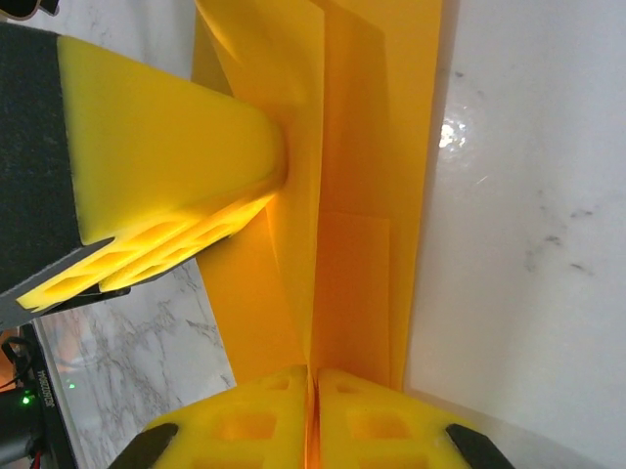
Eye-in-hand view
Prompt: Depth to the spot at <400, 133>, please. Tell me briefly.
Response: It's about 8 centimetres away.

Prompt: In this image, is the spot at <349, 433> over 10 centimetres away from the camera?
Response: No.

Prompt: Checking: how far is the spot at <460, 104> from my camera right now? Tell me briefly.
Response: Its depth is about 7 centimetres.

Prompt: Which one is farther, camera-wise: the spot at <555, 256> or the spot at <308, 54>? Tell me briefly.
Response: The spot at <308, 54> is further.

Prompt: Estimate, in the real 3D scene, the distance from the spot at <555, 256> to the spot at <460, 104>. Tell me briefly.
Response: I get 3 centimetres.

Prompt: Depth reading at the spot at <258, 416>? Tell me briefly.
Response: Its depth is about 7 centimetres.

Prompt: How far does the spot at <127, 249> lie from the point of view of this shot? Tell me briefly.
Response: 7 centimetres, roughly.

